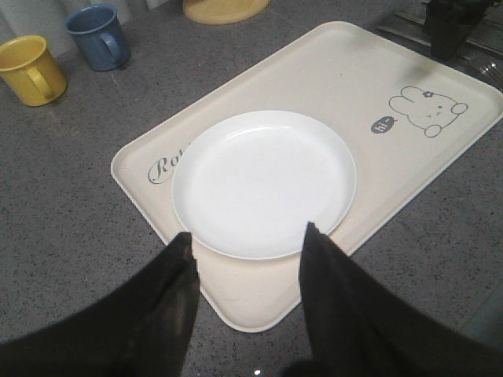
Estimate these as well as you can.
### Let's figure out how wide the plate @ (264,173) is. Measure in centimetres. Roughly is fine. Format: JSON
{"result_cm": 18}

